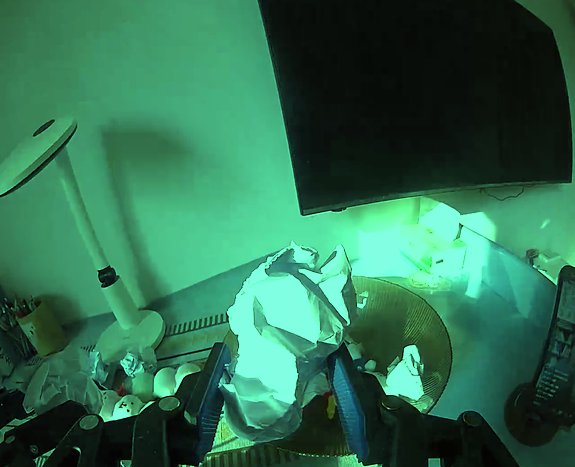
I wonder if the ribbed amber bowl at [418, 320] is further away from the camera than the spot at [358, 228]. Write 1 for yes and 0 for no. 0
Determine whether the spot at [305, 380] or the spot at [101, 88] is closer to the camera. The spot at [305, 380]
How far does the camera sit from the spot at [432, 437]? 5.6 centimetres
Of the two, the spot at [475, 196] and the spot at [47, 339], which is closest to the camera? The spot at [47, 339]
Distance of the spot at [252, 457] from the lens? 22.4 centimetres
